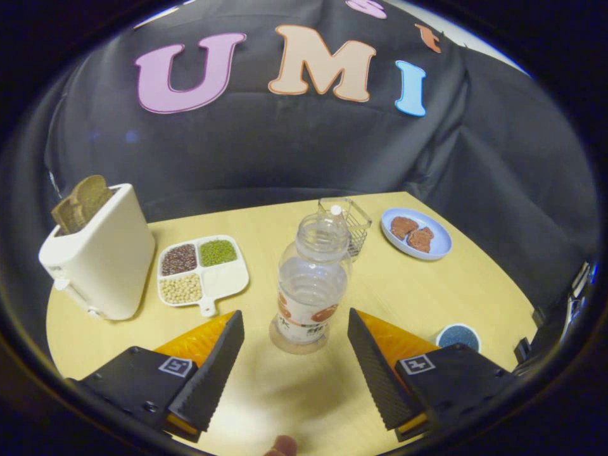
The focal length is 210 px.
Tell me the distance from the viewpoint to the small dark blue round disc near 458,335. [inches] Digits only.

6.6

how far between the pale round coaster near 278,342 and the light wooden table near 461,297
[inches] Digits only.

14.7

Assess if the light wooden table near 461,297 is at a larger distance from the camera than the orange-and-white label near 303,318.

Yes.

What's the 3D distance the orange-and-white label near 303,318 to the small dark blue round disc near 458,335 (inches)? Digits only.

7.8

Find the real distance, not the image one, between point 260,129 and point 460,168. [inches] Digits only.

39.1

Between point 260,129 and the pale round coaster near 278,342, which is nearer the lens?

pale round coaster near 278,342

distance camera point 285,192
[inches] Digits only.

26.2

